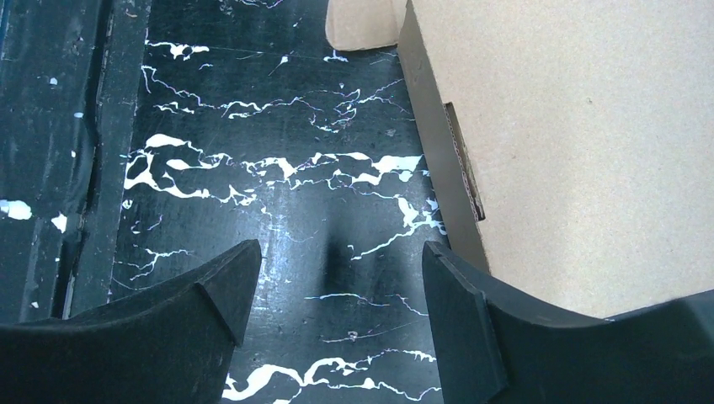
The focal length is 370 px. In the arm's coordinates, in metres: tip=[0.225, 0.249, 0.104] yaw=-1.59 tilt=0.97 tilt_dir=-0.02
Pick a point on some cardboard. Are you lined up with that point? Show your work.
Cardboard: at (568, 135)
Going straight down, the gripper lands at: (344, 246)
Gap right in the image: about 0.111 m
Gap up in the image: about 0.053 m
Image right, in the arm's axes = (cos(yaw), sin(yaw)) = (cos(-1.59), sin(-1.59)) = (-0.019, -1.000)
Image up, in the arm's axes = (-sin(yaw), cos(yaw)) = (1.000, -0.019)
Move = gap right * image right + gap up * image up = 0.111 * (-0.019, -1.000) + 0.053 * (1.000, -0.019) = (0.051, -0.112) m
Target = tip + move = (0.225, 0.249) + (0.051, -0.112) = (0.276, 0.137) m
Length of the move = sqrt(0.051^2 + (-0.112)^2) = 0.123 m
Lined up (within 0.02 m)? 0.123 >= 0.02, so no
